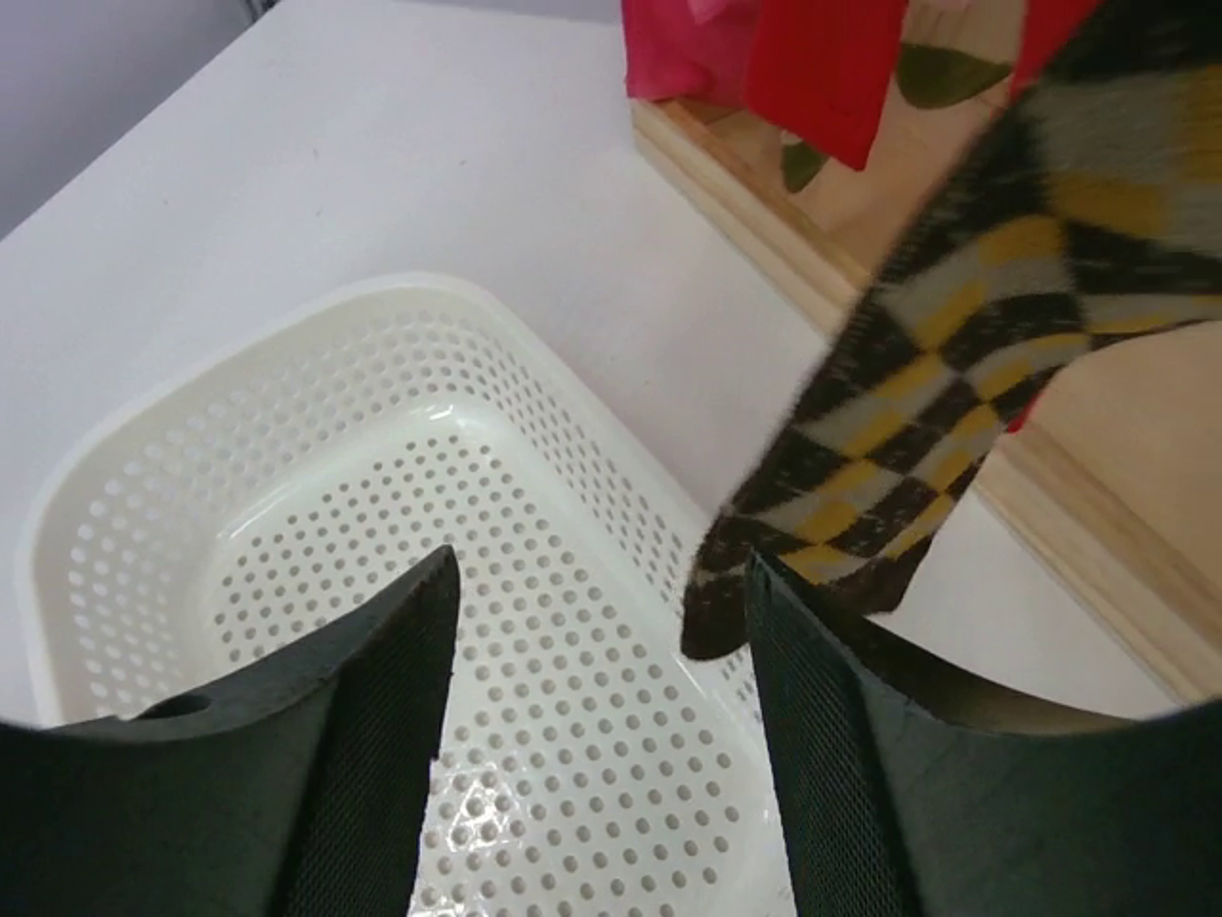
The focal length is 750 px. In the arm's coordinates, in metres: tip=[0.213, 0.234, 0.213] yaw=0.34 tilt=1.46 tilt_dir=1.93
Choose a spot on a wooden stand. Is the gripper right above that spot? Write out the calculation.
Wooden stand: at (821, 239)
Where the gripper would land: (664, 771)
Error right in the image ≈ 0.101 m
Error up in the image ≈ 0.257 m
Image right, in the arm's axes = (cos(yaw), sin(yaw)) = (cos(0.34), sin(0.34)) = (0.943, 0.333)
Image up, in the arm's axes = (-sin(yaw), cos(yaw)) = (-0.333, 0.943)
Move = error right × image right + error up × image up = 0.101 × (0.943, 0.333) + 0.257 × (-0.333, 0.943) = (0.010, 0.276) m
Goal = tip + move = (0.213, 0.234) + (0.010, 0.276) = (0.223, 0.510) m
Length of the move = √(0.010² + 0.276²) = 0.276 m
Lined up (within 0.02 m)? 0.276 ≥ 0.02, so no
